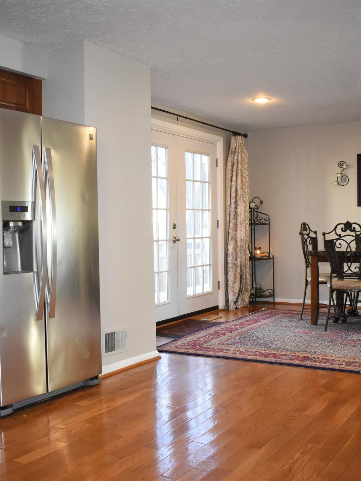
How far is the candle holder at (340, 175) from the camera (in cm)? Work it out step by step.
Opposite edges: (344, 160), (339, 185)
Physical size ≈ 31.5 cm
Size in pixels = √((344 − 339)² + (185 − 160)²) = 25 px
Focal length ≈ 540 px
Distance = focal length × physical size ÷ size in pixels = 540 × 31.5 ÷ 25 = 680.4 cm
